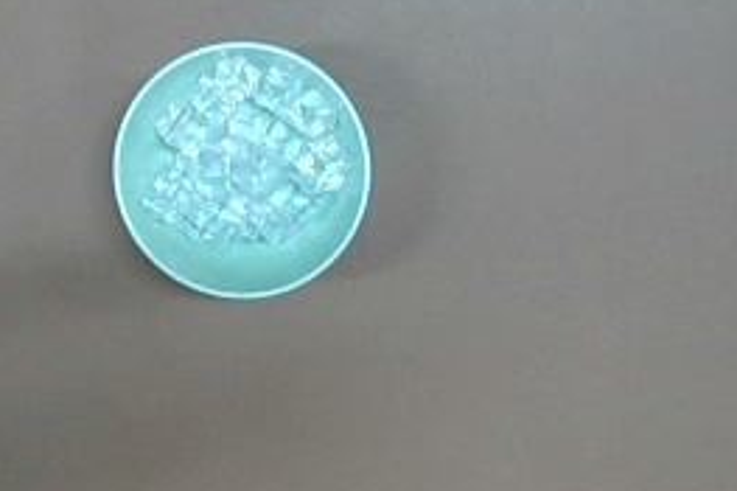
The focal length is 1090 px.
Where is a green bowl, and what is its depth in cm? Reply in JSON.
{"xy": [217, 270], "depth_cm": 59.6}
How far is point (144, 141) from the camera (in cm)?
58.1
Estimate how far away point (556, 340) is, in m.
0.637
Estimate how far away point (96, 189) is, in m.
0.622
